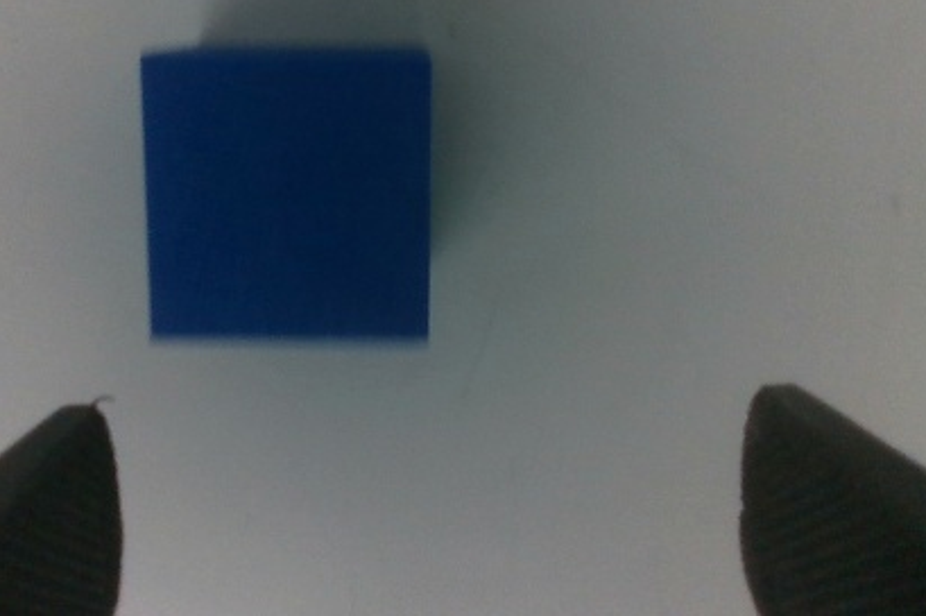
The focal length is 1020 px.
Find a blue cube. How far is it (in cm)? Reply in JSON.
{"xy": [286, 195], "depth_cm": 17.5}
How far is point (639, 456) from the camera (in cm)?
24.0
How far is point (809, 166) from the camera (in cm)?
22.7
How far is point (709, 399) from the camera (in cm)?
23.7
